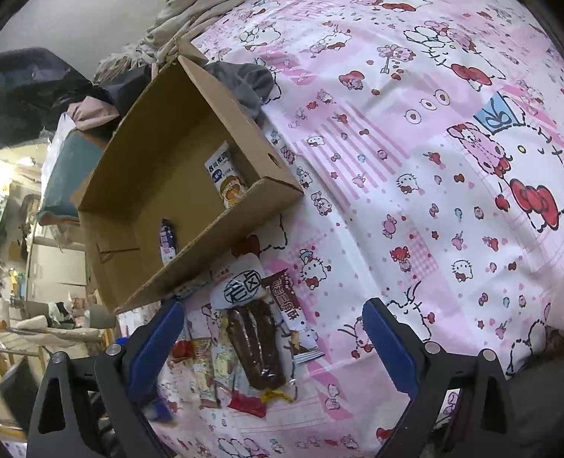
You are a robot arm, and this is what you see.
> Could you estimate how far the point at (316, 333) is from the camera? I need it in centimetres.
Around 18.8 cm.
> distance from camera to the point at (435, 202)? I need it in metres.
Around 0.152 m.
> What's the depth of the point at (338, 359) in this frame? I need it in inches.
Around 6.6 in.
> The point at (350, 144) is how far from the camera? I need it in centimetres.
Around 20.7 cm.
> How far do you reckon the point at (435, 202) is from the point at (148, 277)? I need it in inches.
Around 15.4 in.
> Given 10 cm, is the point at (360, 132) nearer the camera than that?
Nope.
